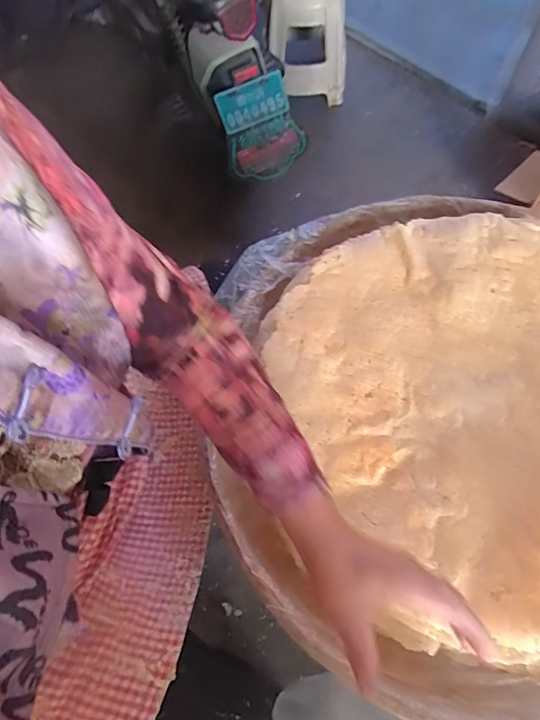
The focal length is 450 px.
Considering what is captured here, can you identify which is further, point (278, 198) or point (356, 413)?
point (278, 198)

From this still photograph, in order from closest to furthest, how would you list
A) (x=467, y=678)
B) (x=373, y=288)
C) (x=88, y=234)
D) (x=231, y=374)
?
(x=88, y=234), (x=231, y=374), (x=467, y=678), (x=373, y=288)

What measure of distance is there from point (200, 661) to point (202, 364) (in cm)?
35.5

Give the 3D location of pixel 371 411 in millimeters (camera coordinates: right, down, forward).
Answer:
(129, 65, 576)

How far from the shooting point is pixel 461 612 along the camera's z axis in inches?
12.16

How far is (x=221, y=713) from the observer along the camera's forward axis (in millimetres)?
468

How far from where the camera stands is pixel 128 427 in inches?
12.90

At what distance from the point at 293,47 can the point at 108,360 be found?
6.205ft

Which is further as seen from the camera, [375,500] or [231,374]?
[375,500]

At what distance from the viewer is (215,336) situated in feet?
1.287

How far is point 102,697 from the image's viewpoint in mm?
442

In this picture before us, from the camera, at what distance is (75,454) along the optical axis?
294 mm

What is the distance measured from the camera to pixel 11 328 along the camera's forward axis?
0.731 ft

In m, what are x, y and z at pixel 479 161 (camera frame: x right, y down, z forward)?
(0.673, -0.640, 1.449)

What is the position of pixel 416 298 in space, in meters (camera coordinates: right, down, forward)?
(0.207, -0.087, 0.637)

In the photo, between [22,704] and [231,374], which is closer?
[22,704]

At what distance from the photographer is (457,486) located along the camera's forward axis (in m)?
0.523

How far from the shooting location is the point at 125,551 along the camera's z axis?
565 mm

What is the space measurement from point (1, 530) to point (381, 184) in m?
1.543

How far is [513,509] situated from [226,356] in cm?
37.3

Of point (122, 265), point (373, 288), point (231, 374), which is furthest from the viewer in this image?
point (373, 288)

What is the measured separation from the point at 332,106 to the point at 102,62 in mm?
927

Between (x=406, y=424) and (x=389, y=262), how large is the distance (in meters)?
0.239
